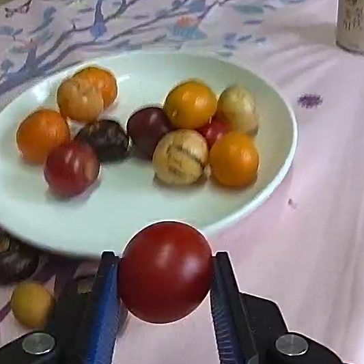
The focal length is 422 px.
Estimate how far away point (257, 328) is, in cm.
8.1
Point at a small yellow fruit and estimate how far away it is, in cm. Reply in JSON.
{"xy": [31, 303], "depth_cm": 22.5}
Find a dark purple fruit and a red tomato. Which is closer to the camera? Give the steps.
Dark purple fruit: at (9, 262), depth ≈ 25.4 cm
Red tomato: at (166, 271), depth ≈ 10.8 cm
Compare the depths: 10.8 < 25.4
Closer to the camera: red tomato
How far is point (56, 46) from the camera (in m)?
0.553
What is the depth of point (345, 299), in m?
0.224
